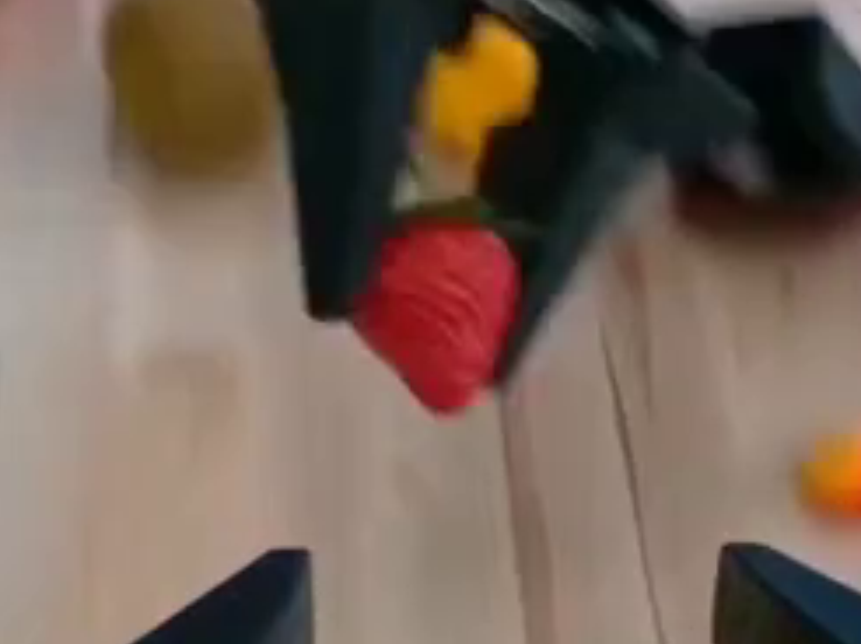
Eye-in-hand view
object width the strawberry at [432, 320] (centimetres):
2.6
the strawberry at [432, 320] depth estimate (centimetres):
20.0
